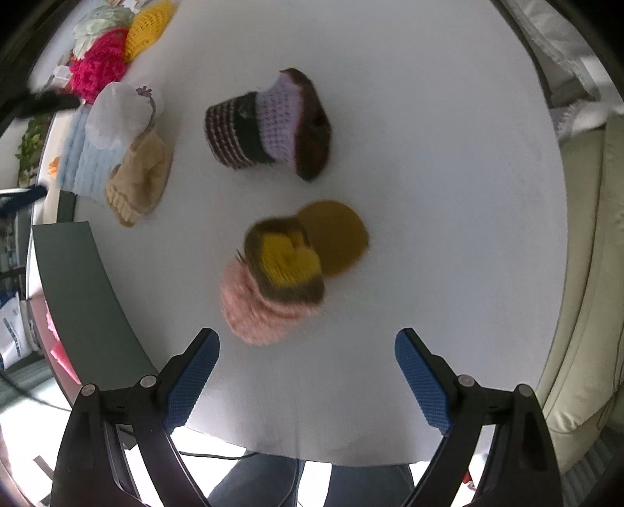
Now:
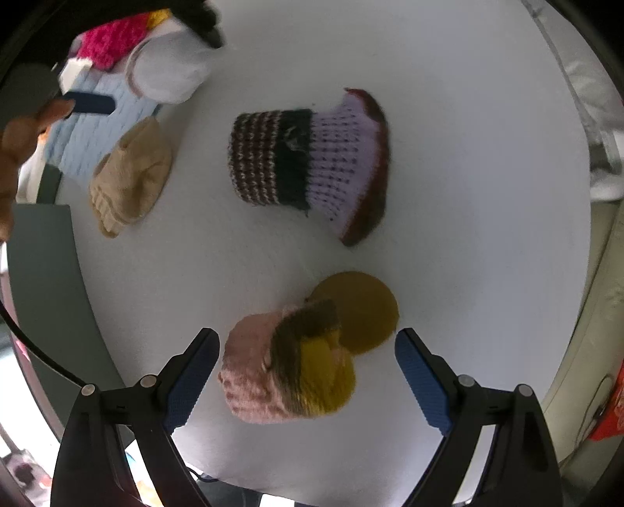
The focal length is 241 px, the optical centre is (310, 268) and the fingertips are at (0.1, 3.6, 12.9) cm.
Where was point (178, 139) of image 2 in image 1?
[174, 141]
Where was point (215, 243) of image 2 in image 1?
[212, 208]
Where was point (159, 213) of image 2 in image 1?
[167, 199]
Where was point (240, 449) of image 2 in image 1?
[259, 402]
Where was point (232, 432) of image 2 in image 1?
[248, 382]
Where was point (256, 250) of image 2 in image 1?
[244, 204]
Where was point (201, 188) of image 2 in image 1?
[196, 171]
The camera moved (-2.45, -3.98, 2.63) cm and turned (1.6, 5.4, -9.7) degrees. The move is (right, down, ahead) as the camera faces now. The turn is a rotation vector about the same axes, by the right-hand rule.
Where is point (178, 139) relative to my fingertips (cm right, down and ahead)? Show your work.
In image 1: (174, 141)
Lens distortion: too large to triangulate
Depth by eye ≈ 13.7 cm
Right of the camera ≈ -9.6 cm
Down from the camera ≈ -9.4 cm
From the fingertips = (right, down, depth) - fingertips = (-9.6, -9.4, 13.7) - (0.1, 3.6, 12.9) = (-9.7, -13.0, 0.8) cm
Would closing now pinch that exact spot? no
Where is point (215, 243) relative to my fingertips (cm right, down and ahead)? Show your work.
In image 1: (212, 208)
Lens distortion: too large to triangulate
Depth by eye ≈ 14.0 cm
Right of the camera ≈ -5.9 cm
Down from the camera ≈ -1.6 cm
From the fingertips = (right, down, depth) - fingertips = (-5.9, -1.6, 14.0) - (0.1, 3.6, 12.9) = (-6.0, -5.2, 1.1) cm
Would closing now pinch that exact spot? no
